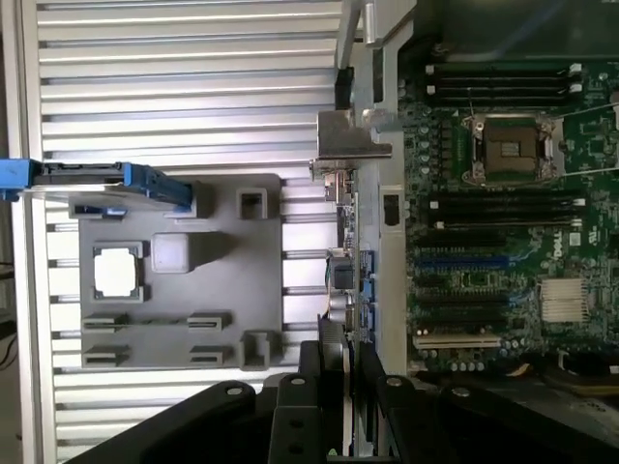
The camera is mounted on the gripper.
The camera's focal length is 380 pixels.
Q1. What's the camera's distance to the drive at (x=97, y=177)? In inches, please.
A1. 10.3 inches

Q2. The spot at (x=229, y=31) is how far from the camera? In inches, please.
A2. 16.2 inches

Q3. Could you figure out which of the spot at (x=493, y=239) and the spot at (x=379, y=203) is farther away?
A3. the spot at (x=493, y=239)

